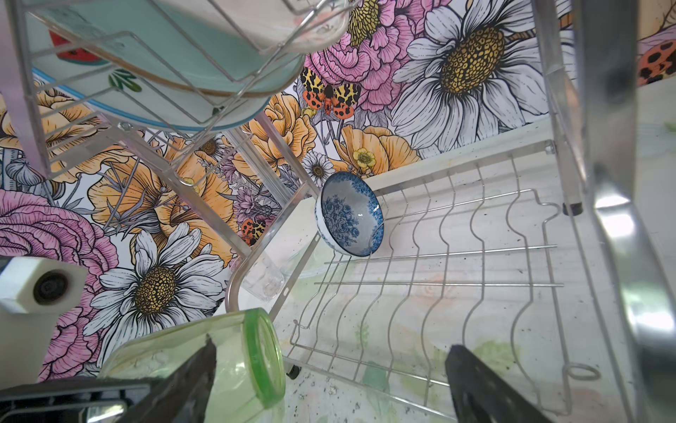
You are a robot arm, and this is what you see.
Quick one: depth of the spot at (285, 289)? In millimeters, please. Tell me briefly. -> About 336 mm from the camera.
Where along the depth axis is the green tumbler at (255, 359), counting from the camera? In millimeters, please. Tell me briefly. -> That's 156 mm.
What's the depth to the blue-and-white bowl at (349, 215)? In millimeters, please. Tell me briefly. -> I'd estimate 384 mm.
